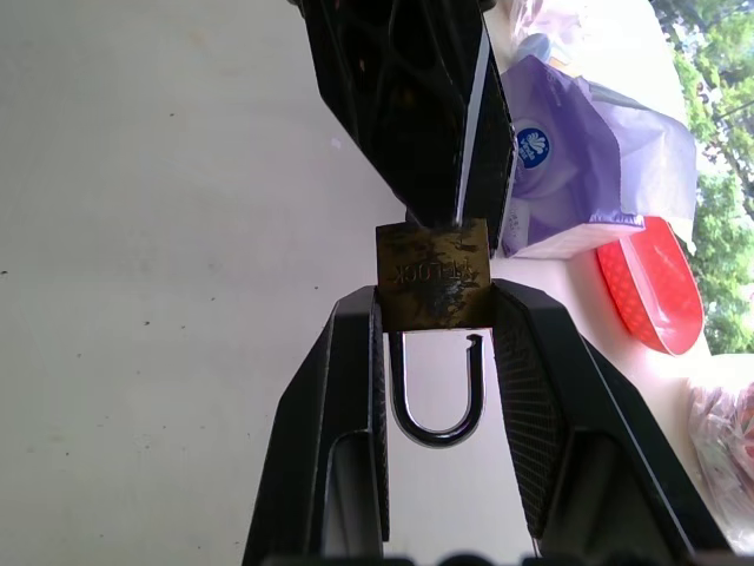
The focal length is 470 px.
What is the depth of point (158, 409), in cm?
16.2
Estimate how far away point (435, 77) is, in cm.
8.1
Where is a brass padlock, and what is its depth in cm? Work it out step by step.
Location: (432, 271)
Opposite edges: (379, 278), (489, 272)
Apparent span = sqrt((489 - 379)^2 + (278 - 272)^2) = 110 px
Real span ≈ 2.3 cm
Depth = focal length * real span / apparent span = 470 * 2.3 / 110 = 9.8 cm
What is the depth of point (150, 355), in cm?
16.6
